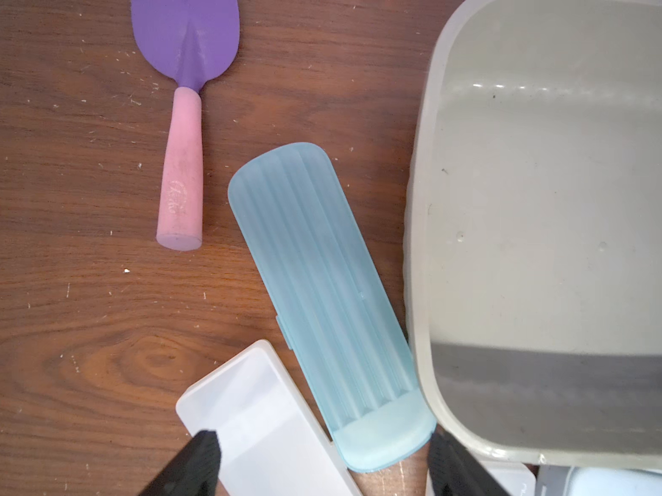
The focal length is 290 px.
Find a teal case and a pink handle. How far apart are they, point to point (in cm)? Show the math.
Teal case: pixel (321, 286), depth ≈ 20.6 cm
Pink handle: pixel (181, 175), depth ≈ 18.4 cm
Offset across the image ≈ 11.3 cm
Depth offset = 20.6 - 18.4 = 2.2 cm
Straight-line distance = √(offset across the image² + depth offset²) = √(11.3² + 2.2²) = 11.5 cm
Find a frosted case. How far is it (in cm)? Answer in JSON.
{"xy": [265, 422], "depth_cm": 19.8}
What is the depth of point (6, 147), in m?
0.206
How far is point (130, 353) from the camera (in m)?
0.210
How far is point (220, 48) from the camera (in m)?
0.212
